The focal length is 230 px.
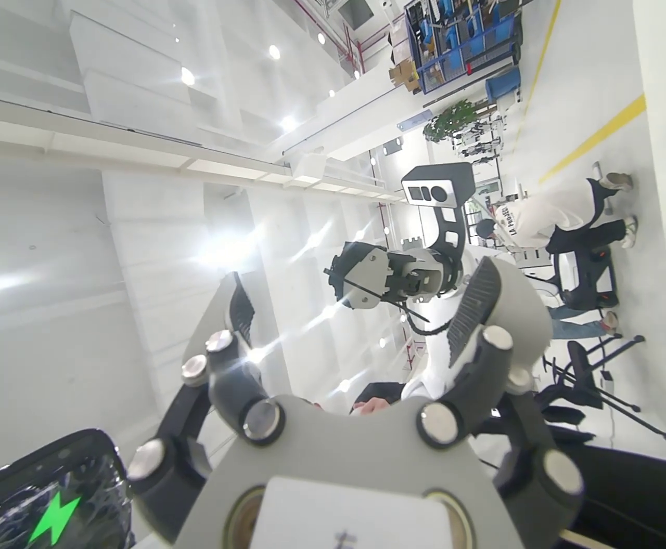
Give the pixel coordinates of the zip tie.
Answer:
(371, 293)

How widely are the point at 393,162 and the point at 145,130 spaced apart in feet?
19.856

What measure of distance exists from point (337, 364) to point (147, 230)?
15.852 ft

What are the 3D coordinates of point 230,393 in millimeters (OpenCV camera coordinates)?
(-35, 39, 65)

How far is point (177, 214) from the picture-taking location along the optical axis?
4.169 meters

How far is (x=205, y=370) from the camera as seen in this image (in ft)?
0.243

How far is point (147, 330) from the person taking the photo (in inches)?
151.07

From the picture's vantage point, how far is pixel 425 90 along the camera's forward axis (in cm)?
430.2

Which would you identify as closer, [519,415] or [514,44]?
[519,415]

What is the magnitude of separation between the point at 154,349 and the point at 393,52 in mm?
6570

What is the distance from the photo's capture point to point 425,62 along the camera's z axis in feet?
13.126

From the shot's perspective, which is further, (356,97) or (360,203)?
(360,203)

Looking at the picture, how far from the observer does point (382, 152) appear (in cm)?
747.2

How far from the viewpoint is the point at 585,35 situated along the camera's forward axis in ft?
6.225

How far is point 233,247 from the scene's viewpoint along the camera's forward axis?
4887mm

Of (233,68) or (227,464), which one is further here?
(233,68)

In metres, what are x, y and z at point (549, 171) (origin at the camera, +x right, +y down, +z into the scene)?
(2.778, -1.212, 3.287)

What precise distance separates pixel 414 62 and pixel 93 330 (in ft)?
21.621
